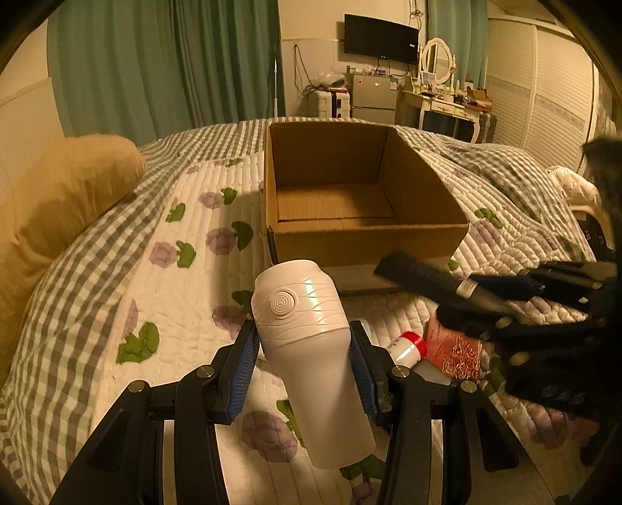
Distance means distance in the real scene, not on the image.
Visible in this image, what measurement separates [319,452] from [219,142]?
1.984ft

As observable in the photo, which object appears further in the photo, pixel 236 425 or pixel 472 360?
pixel 472 360

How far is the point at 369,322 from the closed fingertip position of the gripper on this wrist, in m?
0.139

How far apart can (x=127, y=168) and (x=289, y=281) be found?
0.265m

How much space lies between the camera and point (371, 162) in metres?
0.352

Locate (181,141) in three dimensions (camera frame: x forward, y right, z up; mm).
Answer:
(518, -319, 331)

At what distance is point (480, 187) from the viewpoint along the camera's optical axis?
31.2cm

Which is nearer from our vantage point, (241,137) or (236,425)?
(236,425)

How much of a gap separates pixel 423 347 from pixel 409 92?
7.725ft

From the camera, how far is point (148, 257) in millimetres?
221

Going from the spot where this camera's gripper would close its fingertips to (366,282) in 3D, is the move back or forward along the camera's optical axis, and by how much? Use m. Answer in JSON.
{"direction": "forward", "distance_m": 0.097}

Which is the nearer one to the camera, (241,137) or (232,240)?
(232,240)

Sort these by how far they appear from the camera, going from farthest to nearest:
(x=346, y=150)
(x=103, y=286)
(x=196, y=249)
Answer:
(x=346, y=150), (x=196, y=249), (x=103, y=286)

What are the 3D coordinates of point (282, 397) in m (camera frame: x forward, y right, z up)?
(0.183, -0.017, -0.112)

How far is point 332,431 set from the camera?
0.083m

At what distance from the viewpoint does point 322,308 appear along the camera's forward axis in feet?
0.327

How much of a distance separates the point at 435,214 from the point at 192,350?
0.919 feet

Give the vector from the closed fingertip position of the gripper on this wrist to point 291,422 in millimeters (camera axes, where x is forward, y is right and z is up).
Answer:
(34, -8, -93)

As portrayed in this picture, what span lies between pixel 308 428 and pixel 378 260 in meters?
0.151

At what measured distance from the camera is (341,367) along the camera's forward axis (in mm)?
94

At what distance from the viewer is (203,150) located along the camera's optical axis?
1.571ft

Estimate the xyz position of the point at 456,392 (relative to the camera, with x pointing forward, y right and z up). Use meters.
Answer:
(0.062, 0.054, -0.044)

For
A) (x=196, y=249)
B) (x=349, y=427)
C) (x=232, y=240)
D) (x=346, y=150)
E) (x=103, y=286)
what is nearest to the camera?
(x=349, y=427)

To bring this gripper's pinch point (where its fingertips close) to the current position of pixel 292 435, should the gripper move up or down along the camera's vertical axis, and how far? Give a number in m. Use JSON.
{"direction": "down", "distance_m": 0.097}

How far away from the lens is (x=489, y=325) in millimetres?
93

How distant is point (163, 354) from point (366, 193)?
352 mm

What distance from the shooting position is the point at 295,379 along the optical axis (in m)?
0.093
